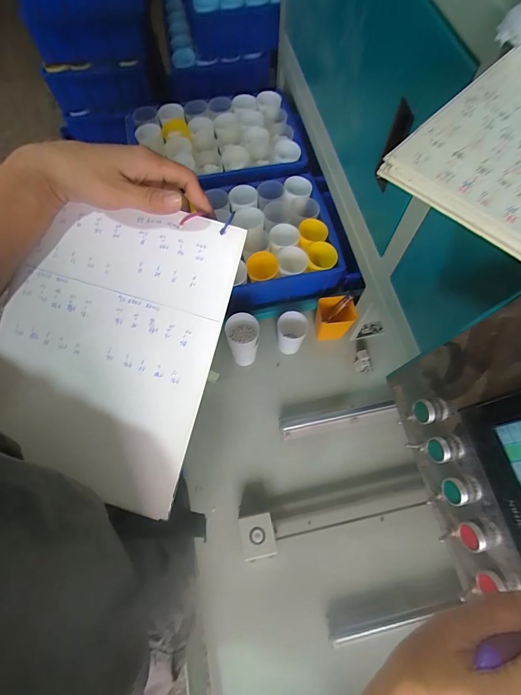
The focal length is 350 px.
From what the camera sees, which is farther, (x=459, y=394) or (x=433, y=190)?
(x=459, y=394)

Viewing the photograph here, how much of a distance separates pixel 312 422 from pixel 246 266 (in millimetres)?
352

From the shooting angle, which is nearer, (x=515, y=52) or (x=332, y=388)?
(x=515, y=52)

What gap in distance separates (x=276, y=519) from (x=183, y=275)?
53.3 centimetres

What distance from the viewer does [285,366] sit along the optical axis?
2.627ft

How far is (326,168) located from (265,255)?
0.999 feet

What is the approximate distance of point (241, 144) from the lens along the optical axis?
2.781 ft

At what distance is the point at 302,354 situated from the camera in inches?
31.84

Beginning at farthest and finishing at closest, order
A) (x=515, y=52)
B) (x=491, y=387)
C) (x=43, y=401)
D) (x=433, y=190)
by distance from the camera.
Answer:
(x=491, y=387) > (x=43, y=401) > (x=515, y=52) > (x=433, y=190)

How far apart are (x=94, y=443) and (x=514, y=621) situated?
1.133 feet

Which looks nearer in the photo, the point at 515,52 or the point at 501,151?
the point at 501,151

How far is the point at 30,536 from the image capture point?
21.7cm

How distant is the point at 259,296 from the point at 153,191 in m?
0.464

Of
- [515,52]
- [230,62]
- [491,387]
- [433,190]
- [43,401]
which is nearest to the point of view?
[433,190]

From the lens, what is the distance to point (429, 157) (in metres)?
0.224

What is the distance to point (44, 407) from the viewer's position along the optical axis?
345 mm

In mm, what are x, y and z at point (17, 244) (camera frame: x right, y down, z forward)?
(-220, -94, 318)

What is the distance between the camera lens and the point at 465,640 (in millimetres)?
204

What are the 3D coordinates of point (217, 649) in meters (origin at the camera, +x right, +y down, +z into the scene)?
(-0.072, 0.506, 0.588)

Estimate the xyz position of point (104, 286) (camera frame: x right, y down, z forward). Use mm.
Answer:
(-150, -59, 337)

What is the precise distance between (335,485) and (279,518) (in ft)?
0.418

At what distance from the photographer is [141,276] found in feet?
1.104

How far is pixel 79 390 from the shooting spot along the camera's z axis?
13.58 inches
